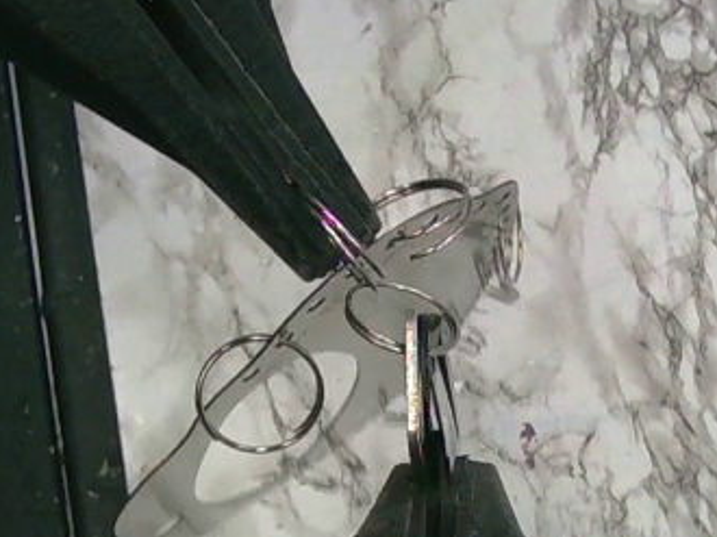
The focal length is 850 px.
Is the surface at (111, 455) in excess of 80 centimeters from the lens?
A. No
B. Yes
A.
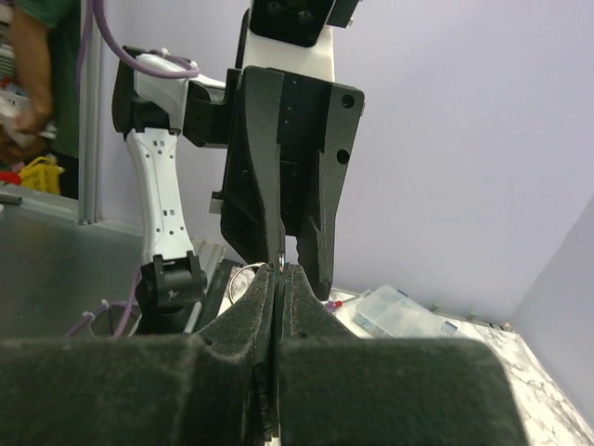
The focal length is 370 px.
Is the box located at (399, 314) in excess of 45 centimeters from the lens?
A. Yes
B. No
A.
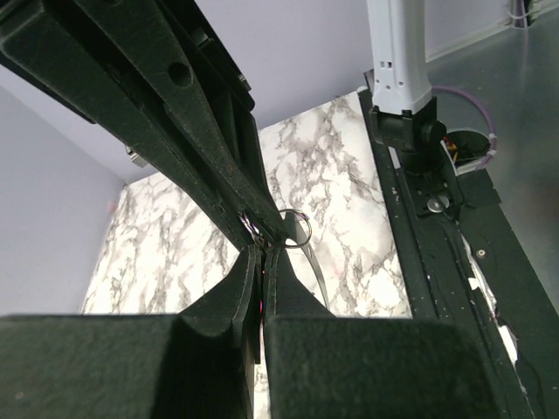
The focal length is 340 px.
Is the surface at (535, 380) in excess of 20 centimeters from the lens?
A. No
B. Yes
B.
